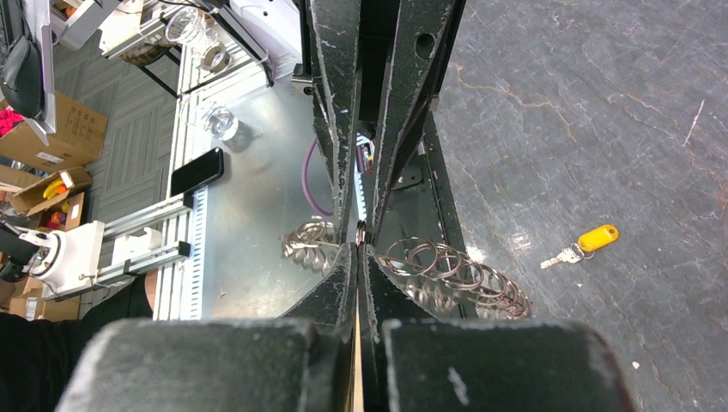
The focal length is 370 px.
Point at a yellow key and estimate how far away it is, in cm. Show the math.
Location: (597, 238)
Edge pixels: (579, 246), (616, 229)
Span in pixels = √((616 − 579)² + (246 − 229)²) = 41 px
Physical span ≈ 5.0 cm
Distance = focal length × physical span / span in pixels = 370 × 5.0 / 41 = 45.1 cm
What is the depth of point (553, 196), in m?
0.50
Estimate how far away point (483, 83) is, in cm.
60.5
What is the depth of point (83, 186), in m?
2.46
